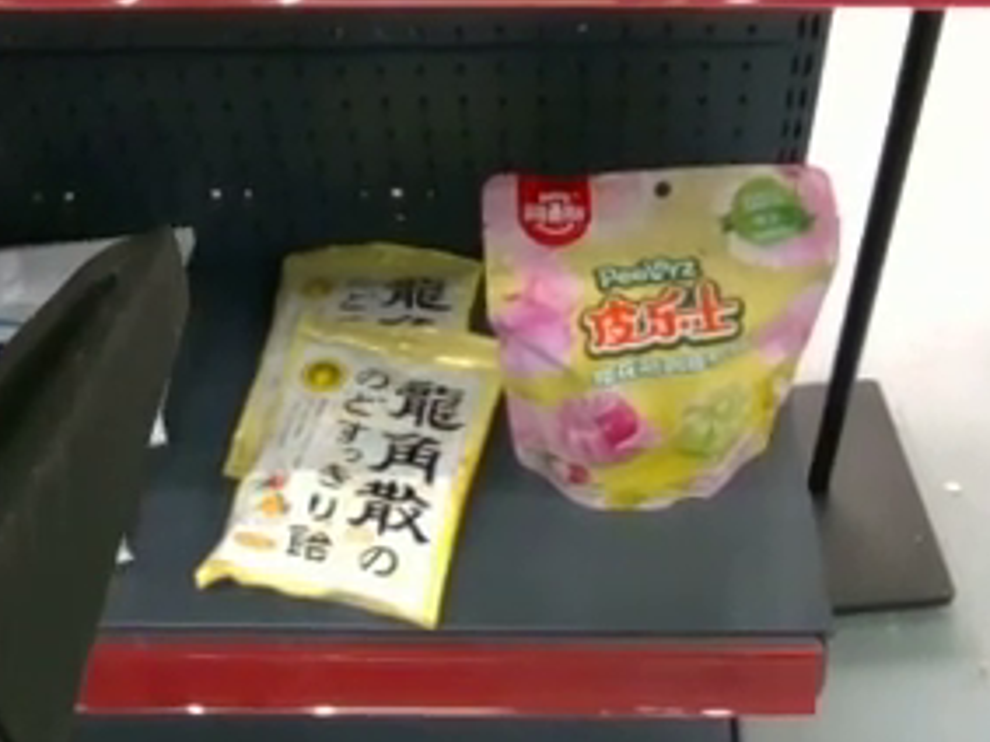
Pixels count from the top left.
Judging by eye, the yellow packet is 66.9 cm from the camera.
Measured across, the yellow packet comes to 11.8 cm.
